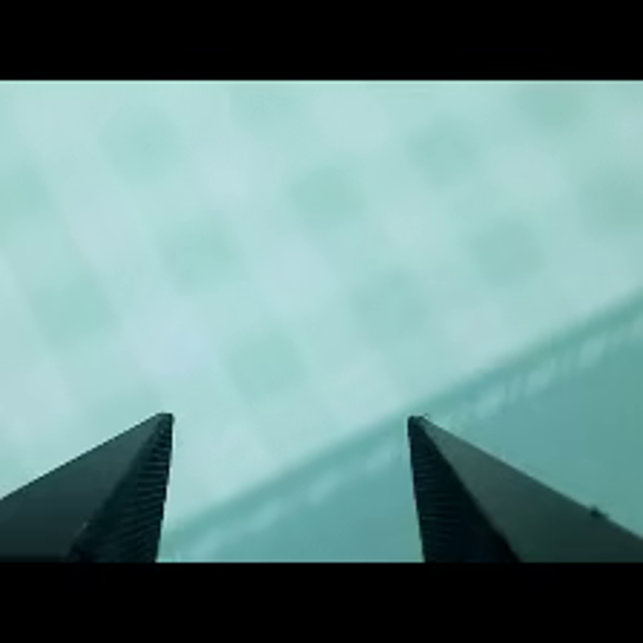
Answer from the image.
What distance is the point at column 492, row 432 from the camera at?
36.7 cm
Report the depth value at the point at column 343, row 383.
36.5 cm
please estimate depth for the point at column 374, row 526
35.8 cm
What is the distance between the camera and the point at column 139, row 228?
36.9 cm
depth from camera for the point at column 325, row 403
36.3 cm
Distance between the point at column 521, row 116 and the point at column 374, row 526 please
24.4 cm
If I'm looking through this camera, how far away is the point at column 377, row 219?
37.8 cm
How far into the scene is the point at column 521, row 116, counting from the camera?
39.5 cm
